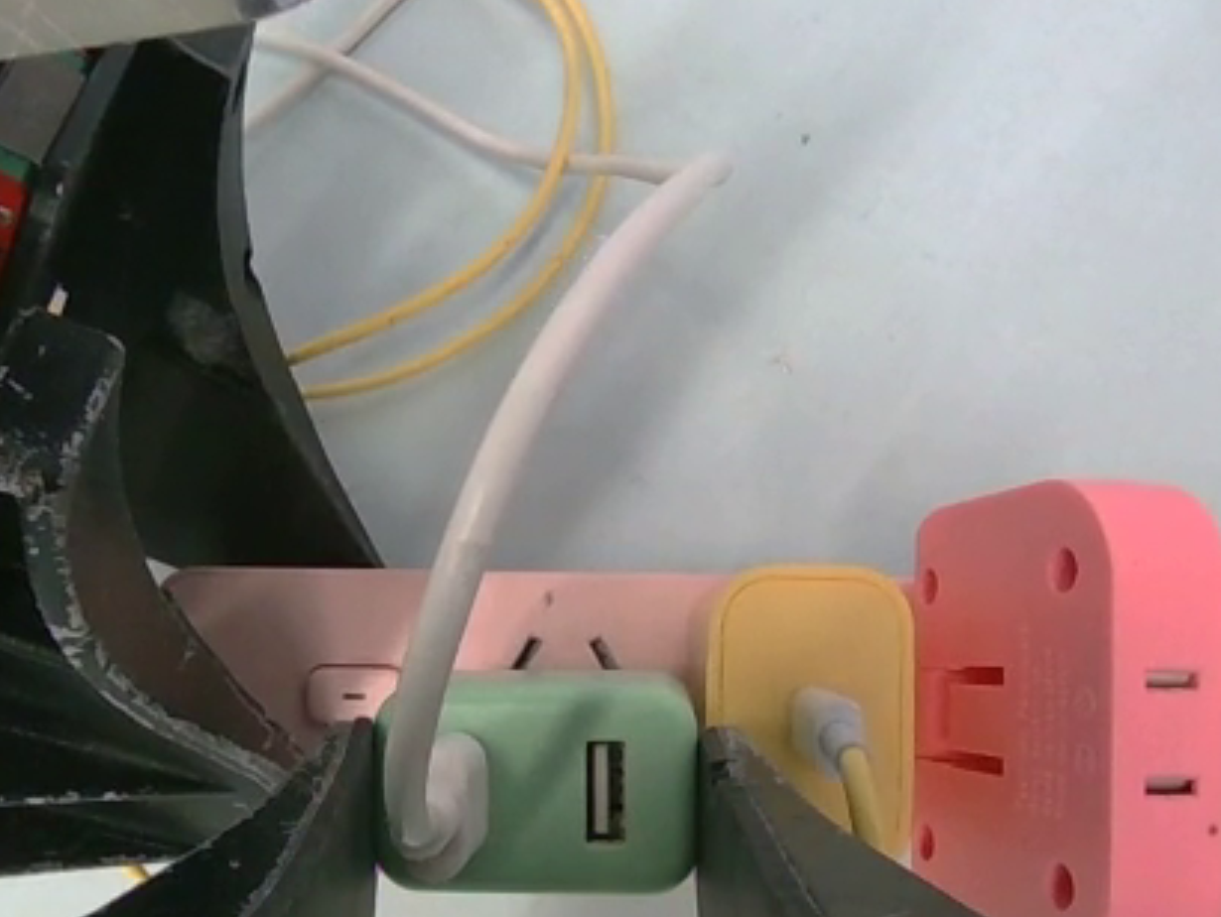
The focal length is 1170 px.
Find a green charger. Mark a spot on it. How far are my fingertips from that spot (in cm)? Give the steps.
Where the fingertips would meet: at (532, 742), depth: about 14.9 cm
Green charger: at (588, 748), depth: about 14.1 cm
Forward = object depth - fingertip depth = 14.1 - 14.9 = -0.8 cm
Right of the fingertips: about 0.7 cm
Down from the fingertips: about 0.0 cm
Straight-line distance = sqrt(forward^2 + right^2 + down^2) = sqrt((-0.8)^2 + 0.7^2 + 0.0^2) = 1.1 cm
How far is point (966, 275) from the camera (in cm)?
24.9
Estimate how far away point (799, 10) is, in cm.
27.1
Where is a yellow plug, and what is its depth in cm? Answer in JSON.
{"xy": [793, 629], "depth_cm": 16.3}
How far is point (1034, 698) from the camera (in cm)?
15.3
